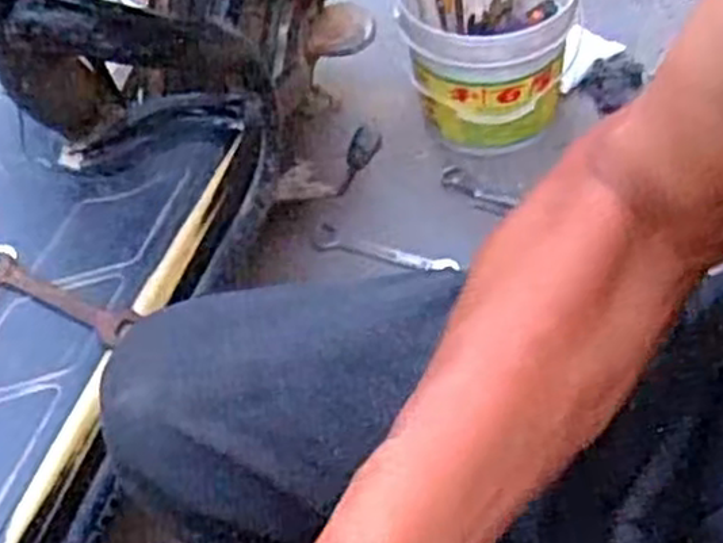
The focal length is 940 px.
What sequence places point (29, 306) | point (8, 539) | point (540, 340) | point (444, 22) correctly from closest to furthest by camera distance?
point (540, 340)
point (8, 539)
point (29, 306)
point (444, 22)

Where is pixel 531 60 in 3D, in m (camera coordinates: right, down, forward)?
(0.192, -0.238, 1.049)

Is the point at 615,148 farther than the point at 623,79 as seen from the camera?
No

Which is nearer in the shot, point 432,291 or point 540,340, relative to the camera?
point 540,340

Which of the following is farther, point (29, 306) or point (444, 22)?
point (444, 22)

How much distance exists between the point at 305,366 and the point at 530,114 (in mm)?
723

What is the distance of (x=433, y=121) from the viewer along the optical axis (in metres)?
1.11

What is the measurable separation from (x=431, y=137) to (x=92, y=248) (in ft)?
1.69

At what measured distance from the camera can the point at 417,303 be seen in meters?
0.49

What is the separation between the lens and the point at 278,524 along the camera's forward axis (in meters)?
0.49

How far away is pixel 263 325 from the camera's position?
488 mm

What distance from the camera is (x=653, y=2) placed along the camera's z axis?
4.697ft

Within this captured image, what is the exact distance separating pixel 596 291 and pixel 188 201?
1.472 feet

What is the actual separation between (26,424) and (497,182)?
64.6cm

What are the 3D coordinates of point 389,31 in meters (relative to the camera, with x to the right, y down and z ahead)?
(0.031, -0.269, 1.045)

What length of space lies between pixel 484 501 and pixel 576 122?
0.88 meters

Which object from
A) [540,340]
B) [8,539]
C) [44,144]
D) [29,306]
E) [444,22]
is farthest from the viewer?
[444,22]

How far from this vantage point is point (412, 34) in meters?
1.06

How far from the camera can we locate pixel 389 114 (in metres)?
1.10

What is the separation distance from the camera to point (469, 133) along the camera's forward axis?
1.12m

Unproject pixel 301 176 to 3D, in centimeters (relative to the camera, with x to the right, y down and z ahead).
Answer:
(-6.8, -10.8, 107.2)

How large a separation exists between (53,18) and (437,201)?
0.58 m

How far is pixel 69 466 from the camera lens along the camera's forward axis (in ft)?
2.09
